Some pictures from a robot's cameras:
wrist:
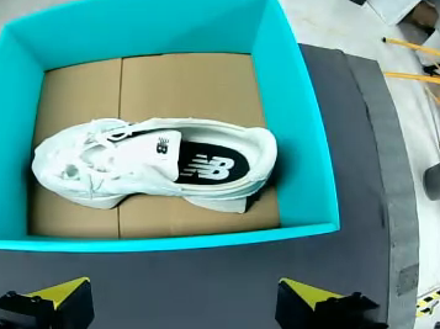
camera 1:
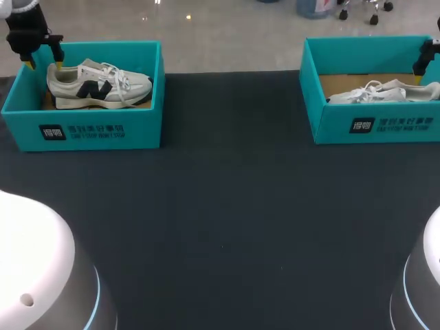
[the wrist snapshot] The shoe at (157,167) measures 75 mm across.
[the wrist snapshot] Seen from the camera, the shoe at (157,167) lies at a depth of 239 mm.
